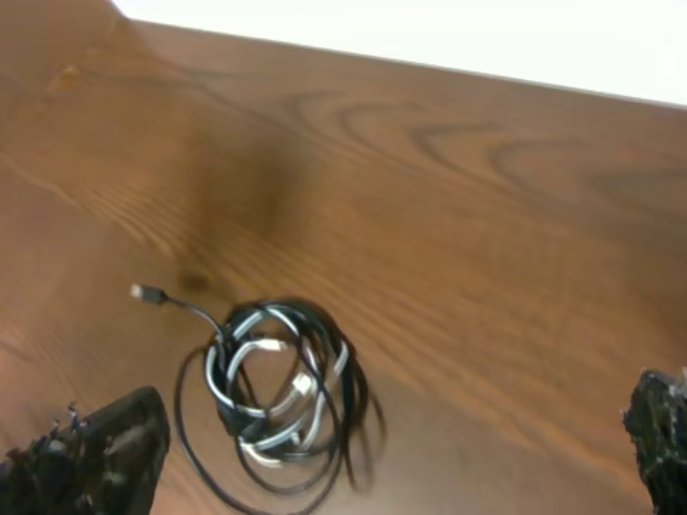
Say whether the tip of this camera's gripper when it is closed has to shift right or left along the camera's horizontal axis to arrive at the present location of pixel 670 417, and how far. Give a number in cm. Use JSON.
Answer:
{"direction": "right", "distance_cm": 4.9}

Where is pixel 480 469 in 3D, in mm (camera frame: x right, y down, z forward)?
(104, 161, 344)

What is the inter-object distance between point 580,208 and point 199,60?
60.9 centimetres

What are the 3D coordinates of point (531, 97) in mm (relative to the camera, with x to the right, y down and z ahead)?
(200, -169, 475)

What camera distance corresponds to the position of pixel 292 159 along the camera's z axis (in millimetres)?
565

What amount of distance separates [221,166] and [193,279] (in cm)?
15.7

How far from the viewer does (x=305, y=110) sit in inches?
23.47

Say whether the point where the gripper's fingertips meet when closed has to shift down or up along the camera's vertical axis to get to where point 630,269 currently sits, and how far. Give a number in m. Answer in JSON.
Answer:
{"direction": "up", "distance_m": 0.024}

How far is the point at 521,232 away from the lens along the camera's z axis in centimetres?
41.4

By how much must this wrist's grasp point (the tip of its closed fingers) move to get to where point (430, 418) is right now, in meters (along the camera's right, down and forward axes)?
(0.063, 0.097, 0.280)

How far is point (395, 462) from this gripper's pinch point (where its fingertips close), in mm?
306

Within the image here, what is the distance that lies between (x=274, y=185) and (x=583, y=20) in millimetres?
359

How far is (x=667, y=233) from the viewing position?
1.194ft

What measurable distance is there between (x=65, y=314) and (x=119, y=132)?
29.2 cm

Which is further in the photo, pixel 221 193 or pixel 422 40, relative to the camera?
pixel 221 193

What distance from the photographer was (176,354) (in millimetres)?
501

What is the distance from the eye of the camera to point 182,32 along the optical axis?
2.616ft

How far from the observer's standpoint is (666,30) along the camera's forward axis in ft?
1.164

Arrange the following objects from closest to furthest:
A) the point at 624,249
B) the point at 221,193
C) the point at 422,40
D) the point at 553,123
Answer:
the point at 624,249 < the point at 553,123 < the point at 422,40 < the point at 221,193

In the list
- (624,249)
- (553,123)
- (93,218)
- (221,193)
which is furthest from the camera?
(93,218)

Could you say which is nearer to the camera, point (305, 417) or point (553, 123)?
point (305, 417)

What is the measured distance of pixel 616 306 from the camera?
35.6 cm

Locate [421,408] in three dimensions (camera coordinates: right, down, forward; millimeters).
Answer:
(65, 125, 381)

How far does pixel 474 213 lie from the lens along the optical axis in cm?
44.1

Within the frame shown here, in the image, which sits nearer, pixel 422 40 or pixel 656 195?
pixel 656 195

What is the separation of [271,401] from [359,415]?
3.50 inches

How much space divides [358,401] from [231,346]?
5.48 inches
